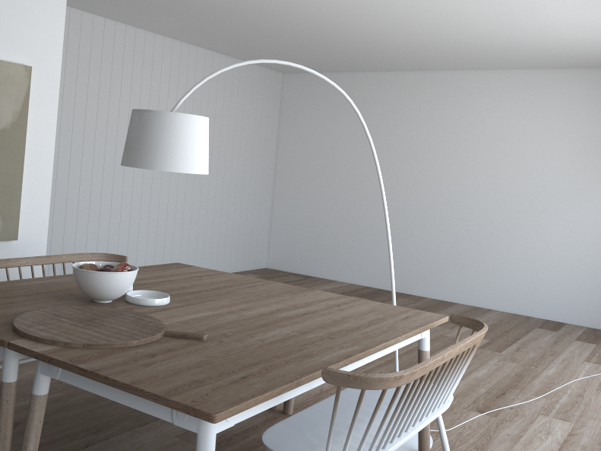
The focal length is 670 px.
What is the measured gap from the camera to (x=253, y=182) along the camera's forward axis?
930 cm

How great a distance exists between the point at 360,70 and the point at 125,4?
3.82 m

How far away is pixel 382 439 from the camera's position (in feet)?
8.11

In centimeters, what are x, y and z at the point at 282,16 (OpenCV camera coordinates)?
(-17, -192, 605)

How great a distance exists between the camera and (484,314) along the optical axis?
7.94 m

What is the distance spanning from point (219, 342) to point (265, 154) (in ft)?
22.9

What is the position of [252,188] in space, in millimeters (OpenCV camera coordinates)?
(-666, -517, 9298)

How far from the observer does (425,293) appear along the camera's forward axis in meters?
8.70

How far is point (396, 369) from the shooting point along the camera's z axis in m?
3.96

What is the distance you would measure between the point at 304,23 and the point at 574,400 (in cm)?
387

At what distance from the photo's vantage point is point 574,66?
766 centimetres

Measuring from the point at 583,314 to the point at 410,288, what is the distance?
197cm

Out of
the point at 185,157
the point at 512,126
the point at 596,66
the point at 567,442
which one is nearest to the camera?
the point at 185,157

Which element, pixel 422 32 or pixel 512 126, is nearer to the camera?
pixel 422 32

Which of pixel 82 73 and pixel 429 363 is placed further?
pixel 82 73

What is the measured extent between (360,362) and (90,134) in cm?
466

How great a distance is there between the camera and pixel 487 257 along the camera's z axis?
8312 mm

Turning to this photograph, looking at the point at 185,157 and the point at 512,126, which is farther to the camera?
the point at 512,126

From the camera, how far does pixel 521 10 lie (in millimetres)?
5366

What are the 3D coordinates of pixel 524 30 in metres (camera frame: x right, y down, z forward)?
(1.98, -1.73, 6.07)

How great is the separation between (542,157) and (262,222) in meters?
3.77

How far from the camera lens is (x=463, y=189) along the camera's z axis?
8425mm

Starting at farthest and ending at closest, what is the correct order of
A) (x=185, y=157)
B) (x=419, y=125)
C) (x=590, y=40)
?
(x=419, y=125) → (x=590, y=40) → (x=185, y=157)
